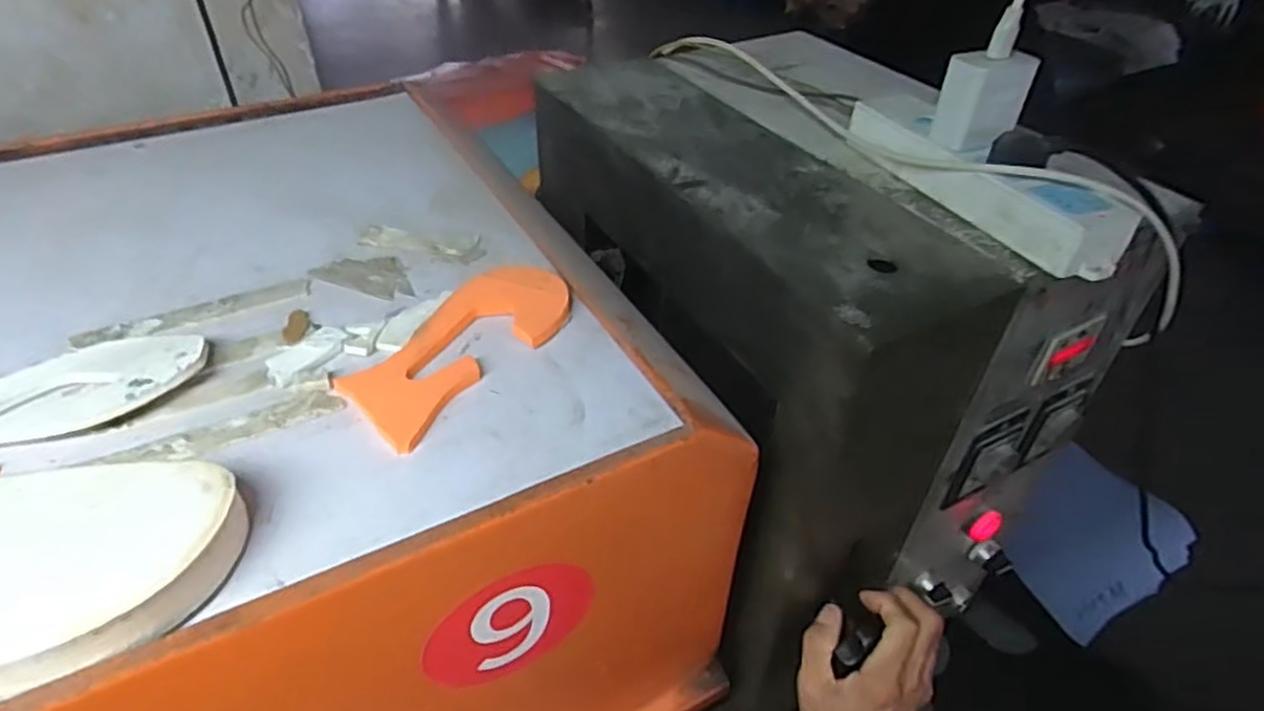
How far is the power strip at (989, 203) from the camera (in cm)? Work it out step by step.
Opposite edges: (850, 115), (1122, 256)
True span: about 19.2 cm
Apparent span = sqrt((1122 - 850)^2 + (256 - 115)^2) = 306 px
Focal length: about 730 px
Depth = focal length * true span / apparent span = 730 * 19.2 / 306 = 45.8 cm
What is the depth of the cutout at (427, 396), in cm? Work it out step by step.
Opposite edges: (369, 421), (551, 272)
True span: about 14.3 cm
Apparent span = sqrt((551 - 369)^2 + (421 - 272)^2) = 235 px
Depth = focal length * true span / apparent span = 730 * 14.3 / 235 = 44.4 cm
